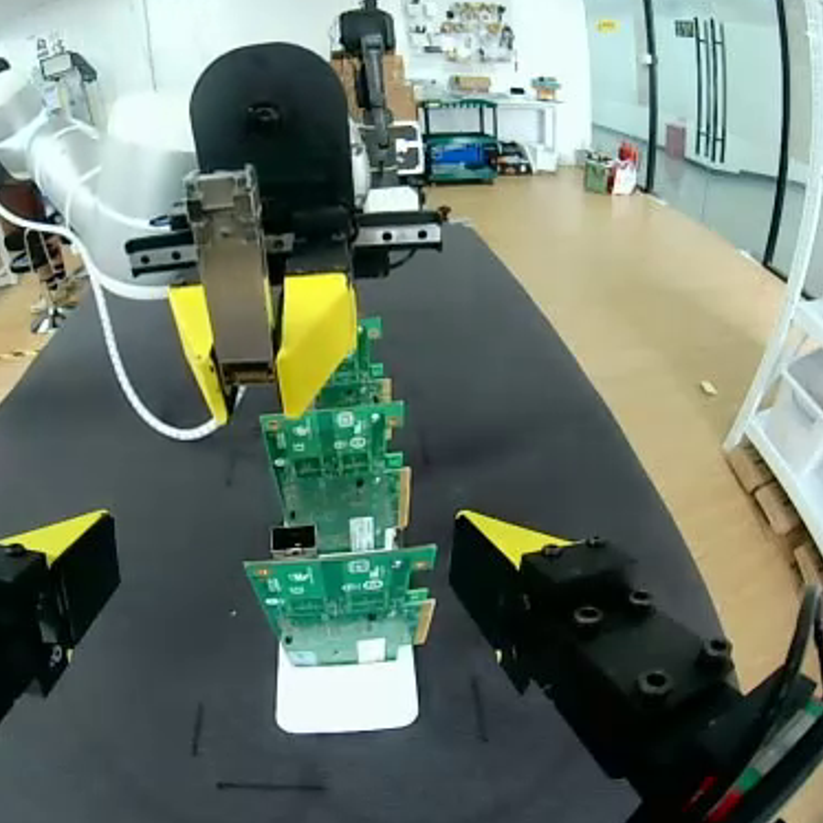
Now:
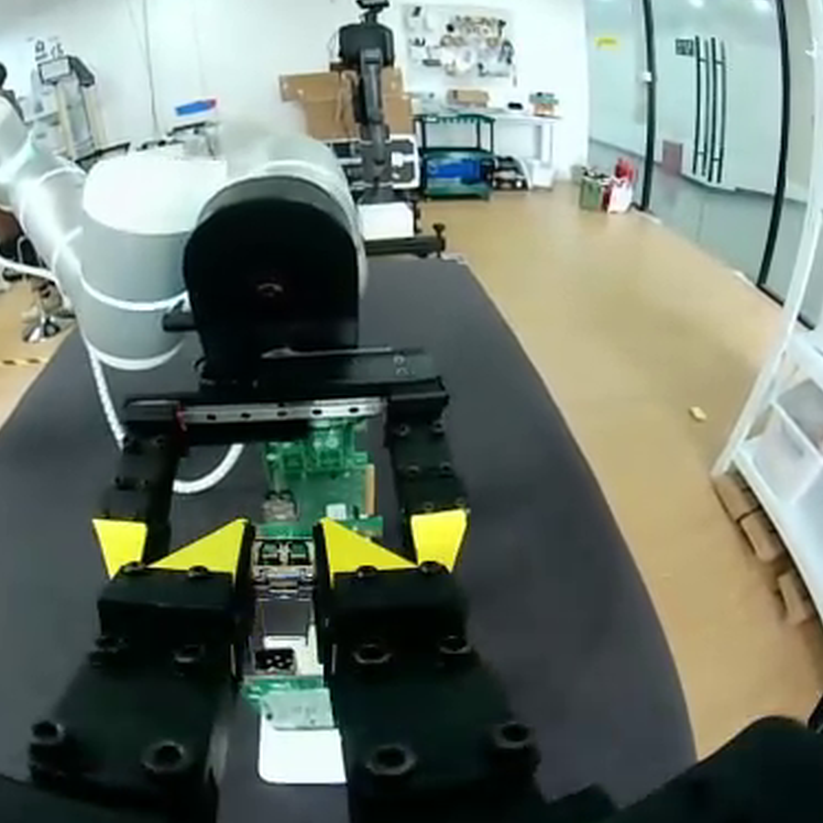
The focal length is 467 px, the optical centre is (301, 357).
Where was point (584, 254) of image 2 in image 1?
[590, 235]
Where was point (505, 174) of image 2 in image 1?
[508, 159]
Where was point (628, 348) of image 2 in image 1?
[637, 326]
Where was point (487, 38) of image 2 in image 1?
[487, 24]
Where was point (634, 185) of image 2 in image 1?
[638, 168]
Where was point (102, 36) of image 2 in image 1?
[103, 31]
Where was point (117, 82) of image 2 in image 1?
[119, 77]
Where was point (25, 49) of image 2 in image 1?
[26, 47]
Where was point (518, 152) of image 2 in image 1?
[521, 137]
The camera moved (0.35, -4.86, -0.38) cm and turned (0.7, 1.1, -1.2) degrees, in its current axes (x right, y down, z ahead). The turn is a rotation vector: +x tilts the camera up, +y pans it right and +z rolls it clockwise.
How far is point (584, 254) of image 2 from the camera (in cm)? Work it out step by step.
Same point in image 1: (590, 235)
Lens distortion: too large to triangulate
Estimated depth ≈ 244.6 cm
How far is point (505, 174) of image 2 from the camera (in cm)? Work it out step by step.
Same point in image 1: (508, 159)
Lens distortion: too large to triangulate
Estimated depth ≈ 358.6 cm
